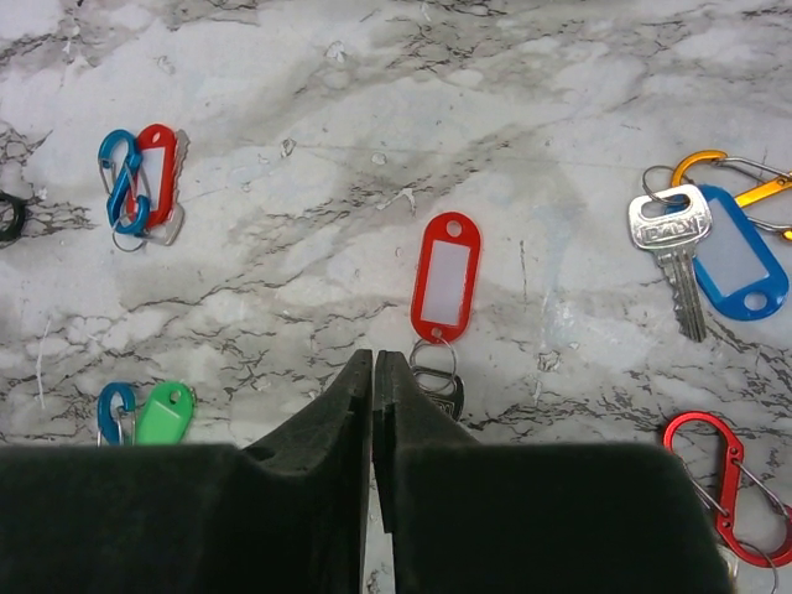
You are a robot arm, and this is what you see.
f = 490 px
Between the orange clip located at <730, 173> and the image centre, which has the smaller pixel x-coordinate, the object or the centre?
The centre

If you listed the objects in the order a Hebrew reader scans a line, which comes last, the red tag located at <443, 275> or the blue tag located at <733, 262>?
The red tag

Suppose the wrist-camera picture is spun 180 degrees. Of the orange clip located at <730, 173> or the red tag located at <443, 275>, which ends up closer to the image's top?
The red tag

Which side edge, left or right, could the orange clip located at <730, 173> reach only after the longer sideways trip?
Left

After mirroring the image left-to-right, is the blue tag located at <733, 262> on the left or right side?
Left

